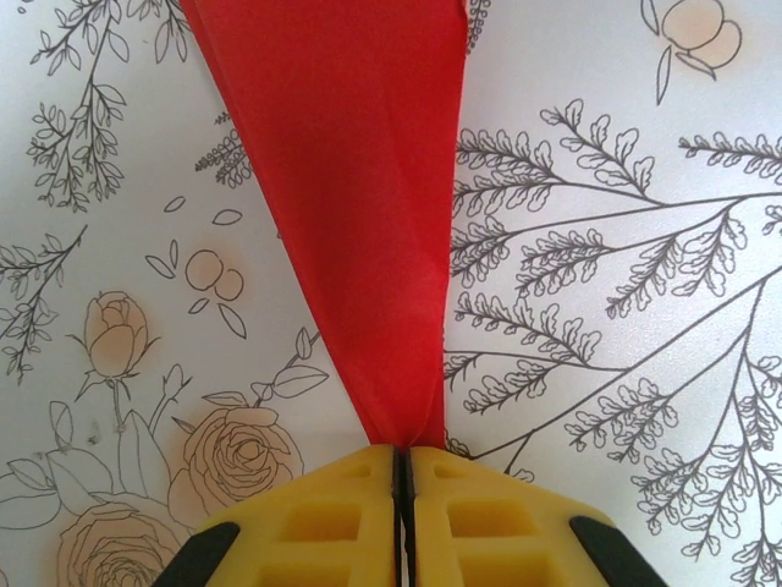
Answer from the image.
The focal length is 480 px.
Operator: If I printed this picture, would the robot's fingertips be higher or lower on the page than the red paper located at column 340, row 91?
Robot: In the picture, the robot's fingertips appear lower than the red paper located at column 340, row 91.
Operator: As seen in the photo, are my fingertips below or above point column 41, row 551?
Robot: In the photo, the fingertips are above point column 41, row 551.
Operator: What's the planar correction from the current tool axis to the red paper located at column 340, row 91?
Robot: That's 0.5 inches left and 2.6 inches up.
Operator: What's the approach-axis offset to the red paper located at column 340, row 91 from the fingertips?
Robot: 1.1 inches or so.
